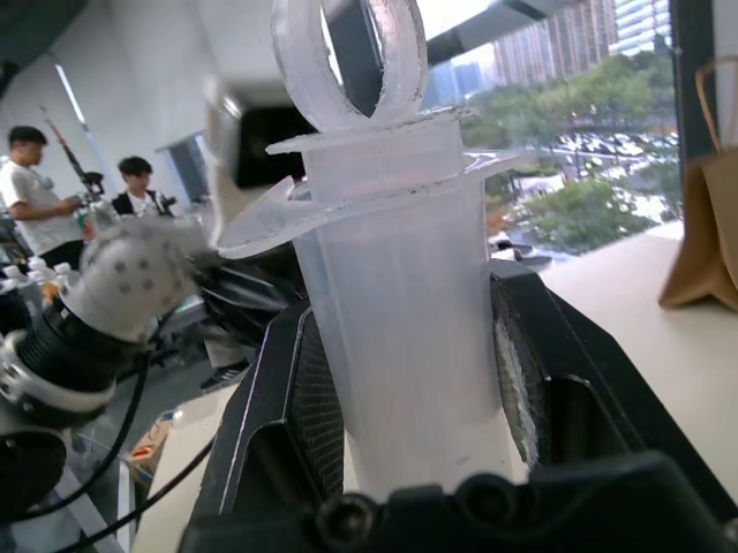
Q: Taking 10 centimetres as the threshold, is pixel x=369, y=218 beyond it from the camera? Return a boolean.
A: false
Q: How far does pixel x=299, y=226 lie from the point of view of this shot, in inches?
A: approximately 2.8 inches
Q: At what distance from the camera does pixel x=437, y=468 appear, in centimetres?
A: approximately 8.8 centimetres
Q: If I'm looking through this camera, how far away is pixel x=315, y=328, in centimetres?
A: approximately 8.7 centimetres
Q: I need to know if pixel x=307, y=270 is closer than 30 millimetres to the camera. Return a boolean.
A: false
